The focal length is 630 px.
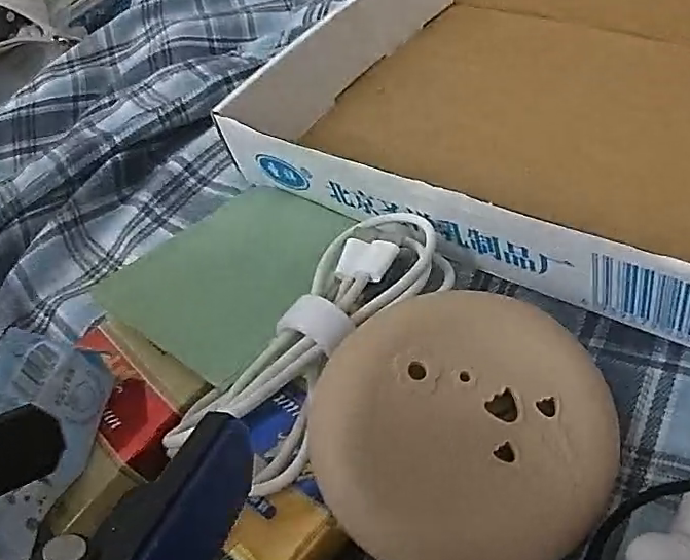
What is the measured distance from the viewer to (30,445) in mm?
144

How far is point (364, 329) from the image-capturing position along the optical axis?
0.171 m

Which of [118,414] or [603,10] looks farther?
[603,10]

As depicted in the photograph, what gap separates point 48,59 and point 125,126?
197 mm

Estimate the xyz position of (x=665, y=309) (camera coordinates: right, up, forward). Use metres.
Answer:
(0.096, -0.010, 0.173)

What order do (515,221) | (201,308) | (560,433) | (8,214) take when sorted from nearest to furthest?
(560,433), (515,221), (201,308), (8,214)

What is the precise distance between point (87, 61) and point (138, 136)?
13.4 cm

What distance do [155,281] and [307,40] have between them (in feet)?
0.480

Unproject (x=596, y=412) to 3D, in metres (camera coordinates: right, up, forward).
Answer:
(0.065, -0.036, 0.155)

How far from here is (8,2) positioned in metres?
0.420

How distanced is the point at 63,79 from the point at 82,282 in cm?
18.1

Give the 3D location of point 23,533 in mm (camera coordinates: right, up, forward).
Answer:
(-96, -72, 156)

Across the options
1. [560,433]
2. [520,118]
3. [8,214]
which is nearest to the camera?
[560,433]

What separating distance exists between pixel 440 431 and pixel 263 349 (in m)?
0.062

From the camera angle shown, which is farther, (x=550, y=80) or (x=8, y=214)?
(x=8, y=214)

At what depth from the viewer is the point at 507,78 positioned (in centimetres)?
29.5

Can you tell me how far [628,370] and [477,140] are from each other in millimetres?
131

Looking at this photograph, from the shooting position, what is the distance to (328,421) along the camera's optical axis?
15.5 centimetres

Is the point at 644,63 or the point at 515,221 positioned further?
the point at 644,63

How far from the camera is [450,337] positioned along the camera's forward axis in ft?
0.548

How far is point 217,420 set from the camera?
0.106m

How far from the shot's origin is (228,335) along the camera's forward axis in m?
0.199

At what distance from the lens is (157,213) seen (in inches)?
12.07
